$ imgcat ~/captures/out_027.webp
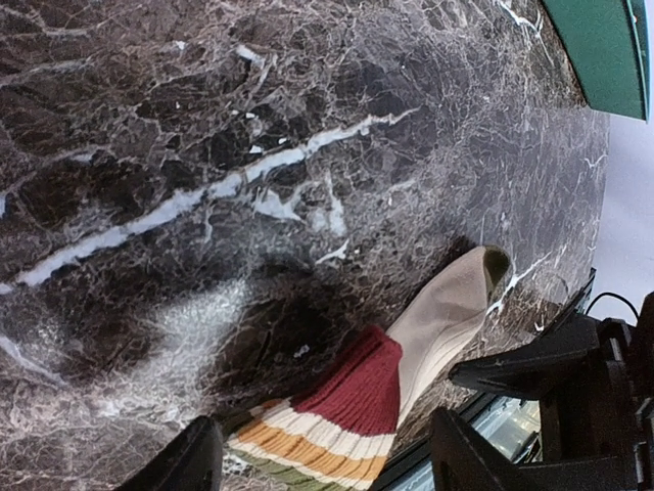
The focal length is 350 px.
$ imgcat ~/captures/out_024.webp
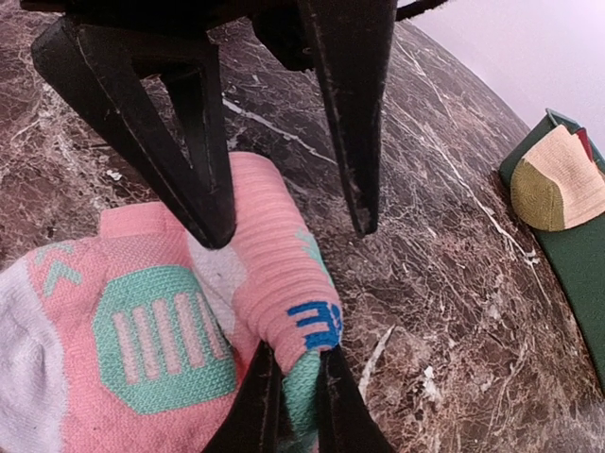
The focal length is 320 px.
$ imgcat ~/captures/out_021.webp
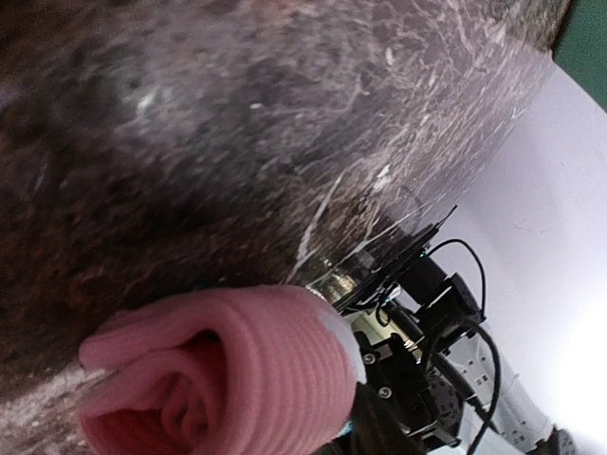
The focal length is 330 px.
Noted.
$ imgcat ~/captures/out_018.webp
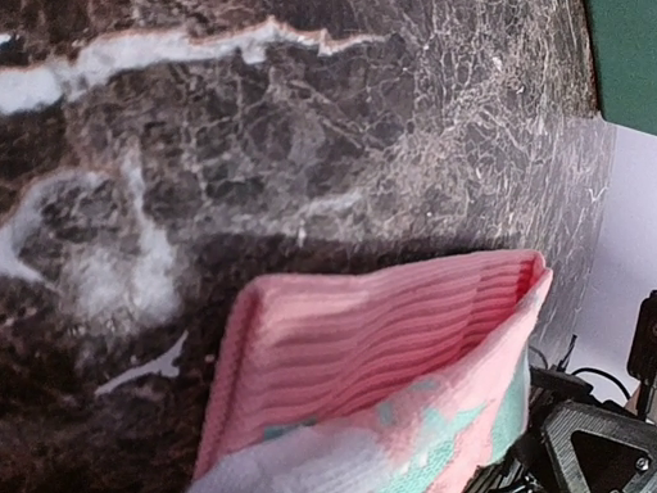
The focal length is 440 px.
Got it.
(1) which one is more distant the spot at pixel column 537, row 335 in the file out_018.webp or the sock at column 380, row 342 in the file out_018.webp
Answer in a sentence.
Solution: My answer is the spot at pixel column 537, row 335 in the file out_018.webp.
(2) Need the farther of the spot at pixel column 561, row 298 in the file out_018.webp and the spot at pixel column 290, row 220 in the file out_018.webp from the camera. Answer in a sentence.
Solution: I think the spot at pixel column 561, row 298 in the file out_018.webp.
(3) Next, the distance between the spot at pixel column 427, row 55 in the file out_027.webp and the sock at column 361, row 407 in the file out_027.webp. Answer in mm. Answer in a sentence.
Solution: The distance is about 164 mm.
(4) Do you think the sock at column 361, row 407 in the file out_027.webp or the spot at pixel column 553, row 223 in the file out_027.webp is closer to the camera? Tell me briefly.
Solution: the sock at column 361, row 407 in the file out_027.webp
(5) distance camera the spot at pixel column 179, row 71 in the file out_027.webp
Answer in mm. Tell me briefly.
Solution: About 94 mm.
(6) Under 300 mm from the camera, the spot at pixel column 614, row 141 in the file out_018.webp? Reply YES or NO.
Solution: NO.
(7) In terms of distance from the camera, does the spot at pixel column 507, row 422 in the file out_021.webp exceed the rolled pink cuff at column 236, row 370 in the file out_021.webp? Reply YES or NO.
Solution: YES.
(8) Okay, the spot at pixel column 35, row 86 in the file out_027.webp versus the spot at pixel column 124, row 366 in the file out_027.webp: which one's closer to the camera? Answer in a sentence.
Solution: Pretty sure it's the spot at pixel column 35, row 86 in the file out_027.webp.
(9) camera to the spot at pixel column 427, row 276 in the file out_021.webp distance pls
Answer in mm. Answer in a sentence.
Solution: The depth is 434 mm.
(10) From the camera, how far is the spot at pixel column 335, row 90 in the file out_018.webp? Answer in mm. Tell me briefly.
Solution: Estimated at 83 mm.
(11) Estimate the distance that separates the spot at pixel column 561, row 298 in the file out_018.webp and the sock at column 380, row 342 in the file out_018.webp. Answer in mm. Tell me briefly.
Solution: Straight line: 329 mm.
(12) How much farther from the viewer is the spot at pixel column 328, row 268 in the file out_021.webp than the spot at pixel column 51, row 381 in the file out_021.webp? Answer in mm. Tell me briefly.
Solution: 112 mm.
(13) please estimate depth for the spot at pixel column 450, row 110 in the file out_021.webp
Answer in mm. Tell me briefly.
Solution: Close to 117 mm.
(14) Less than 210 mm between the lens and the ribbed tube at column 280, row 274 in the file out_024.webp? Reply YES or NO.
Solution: YES.
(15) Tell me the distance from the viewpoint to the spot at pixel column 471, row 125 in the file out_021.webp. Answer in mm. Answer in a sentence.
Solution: I'd estimate 169 mm.
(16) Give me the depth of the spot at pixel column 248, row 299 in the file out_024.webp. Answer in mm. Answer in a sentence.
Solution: It's roughly 86 mm from the lens.
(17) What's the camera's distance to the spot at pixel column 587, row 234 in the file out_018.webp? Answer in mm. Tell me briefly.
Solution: Roughly 417 mm from the viewpoint.
